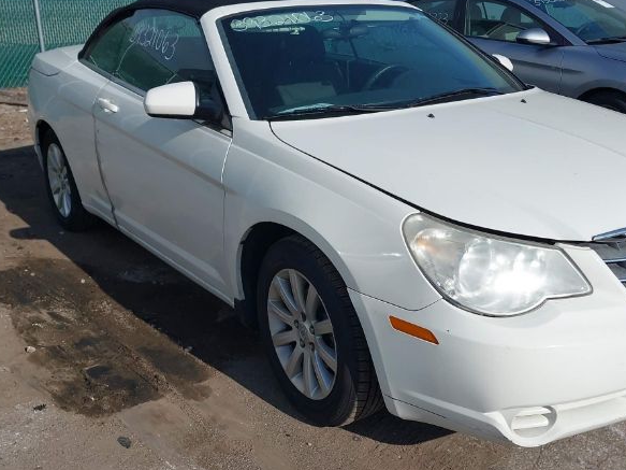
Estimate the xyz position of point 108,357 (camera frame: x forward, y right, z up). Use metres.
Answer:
(3.90, -0.99, -0.59)

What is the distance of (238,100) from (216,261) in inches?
29.1

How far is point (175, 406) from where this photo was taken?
3.47 metres

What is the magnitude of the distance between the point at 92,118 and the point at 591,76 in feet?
13.8

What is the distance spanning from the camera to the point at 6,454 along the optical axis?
124 inches

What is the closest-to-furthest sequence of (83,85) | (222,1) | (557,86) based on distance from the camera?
1. (222,1)
2. (83,85)
3. (557,86)

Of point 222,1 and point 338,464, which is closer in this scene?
point 338,464

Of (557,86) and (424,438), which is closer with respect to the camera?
(424,438)

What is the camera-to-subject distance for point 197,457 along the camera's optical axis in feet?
10.2

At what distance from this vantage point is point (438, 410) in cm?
267

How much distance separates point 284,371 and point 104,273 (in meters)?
1.98

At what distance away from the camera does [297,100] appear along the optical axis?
3.60 metres

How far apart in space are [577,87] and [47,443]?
17.5ft

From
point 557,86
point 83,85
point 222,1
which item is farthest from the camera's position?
point 557,86

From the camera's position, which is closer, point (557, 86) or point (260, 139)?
point (260, 139)

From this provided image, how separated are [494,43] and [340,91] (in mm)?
4261

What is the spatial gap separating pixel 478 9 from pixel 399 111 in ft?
15.1

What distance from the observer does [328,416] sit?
10.3 ft

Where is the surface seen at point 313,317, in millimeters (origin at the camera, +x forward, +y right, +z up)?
(3100, 1, -322)

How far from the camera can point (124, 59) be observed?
15.4 feet

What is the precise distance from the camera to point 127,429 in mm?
3299

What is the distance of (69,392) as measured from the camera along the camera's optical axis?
3595mm

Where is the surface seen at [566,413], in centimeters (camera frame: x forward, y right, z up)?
(258, 83, -58)
